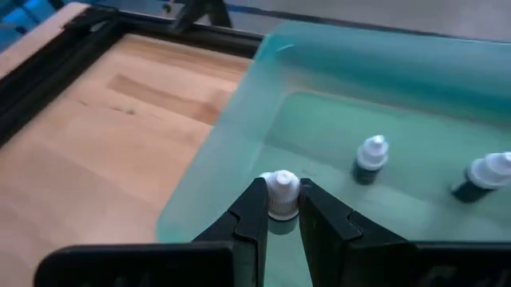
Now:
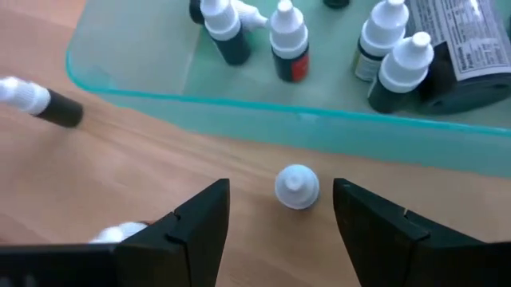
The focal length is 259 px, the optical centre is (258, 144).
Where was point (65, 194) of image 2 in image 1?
out of view
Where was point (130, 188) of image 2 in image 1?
out of view
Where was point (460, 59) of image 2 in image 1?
out of view
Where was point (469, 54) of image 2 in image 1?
out of view
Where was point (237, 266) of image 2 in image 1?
out of view
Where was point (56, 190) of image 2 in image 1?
out of view
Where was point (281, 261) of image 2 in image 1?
out of view
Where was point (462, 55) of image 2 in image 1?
out of view
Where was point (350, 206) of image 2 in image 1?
on the gripper
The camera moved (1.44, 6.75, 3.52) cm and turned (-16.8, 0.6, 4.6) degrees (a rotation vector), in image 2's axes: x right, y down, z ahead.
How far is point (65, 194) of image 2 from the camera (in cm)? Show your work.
In image 1: out of view, so can't triangulate
Estimated depth ≈ 15.8 cm
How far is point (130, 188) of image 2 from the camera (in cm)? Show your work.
In image 1: out of view, so can't triangulate
Estimated depth ≈ 15.1 cm
